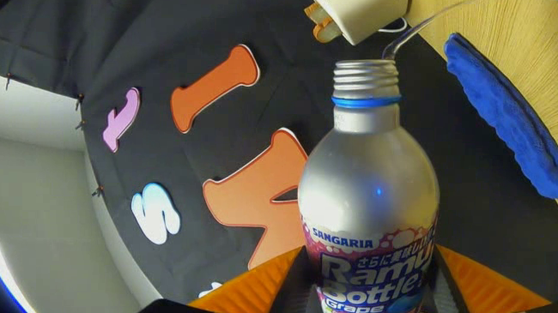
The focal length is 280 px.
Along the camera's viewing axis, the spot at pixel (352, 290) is 0.104m out.
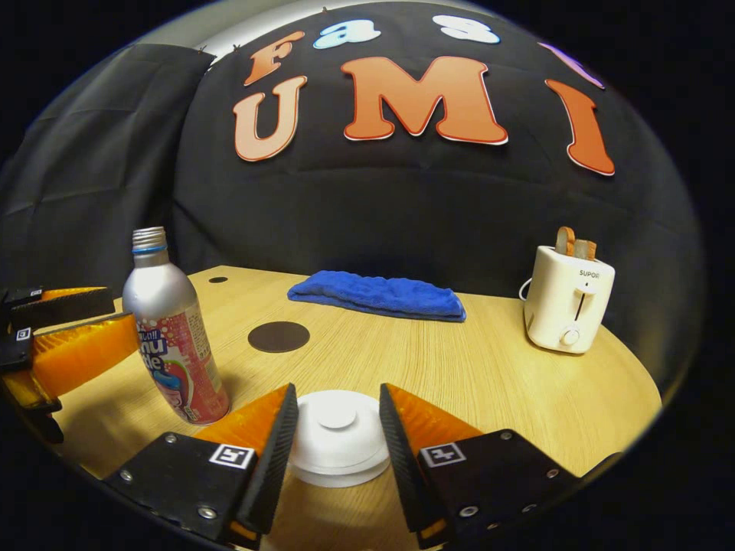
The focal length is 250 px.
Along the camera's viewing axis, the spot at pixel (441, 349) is 0.332m out.
